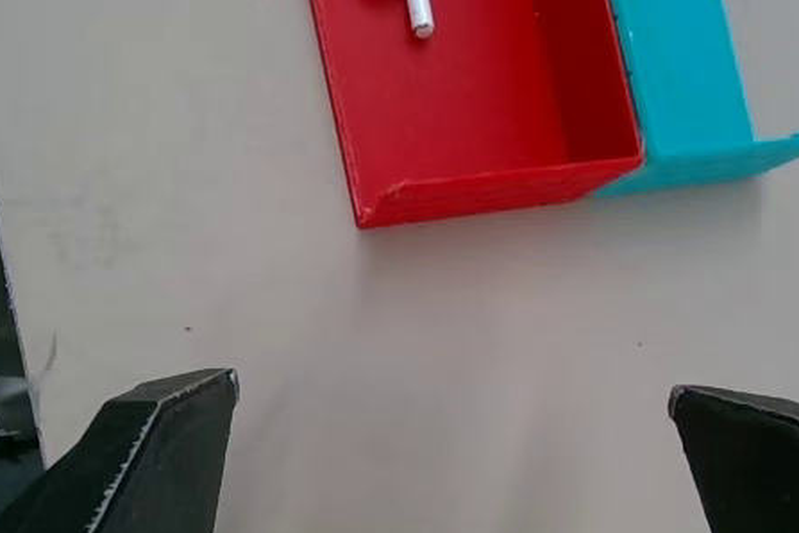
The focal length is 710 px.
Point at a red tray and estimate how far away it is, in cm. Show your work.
Position in the image: (503, 113)
Edge pixels: (330, 85), (614, 27)
Span in pixels = √((614 - 330)² + (85 - 27)²) = 290 px
Real span ≈ 7.7 cm
Distance from the camera = focal length · real span / span in pixels = 710 · 7.7 / 290 = 18.9 cm
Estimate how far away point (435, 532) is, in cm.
18.2
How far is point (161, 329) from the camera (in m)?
0.17
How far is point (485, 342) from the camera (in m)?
0.20
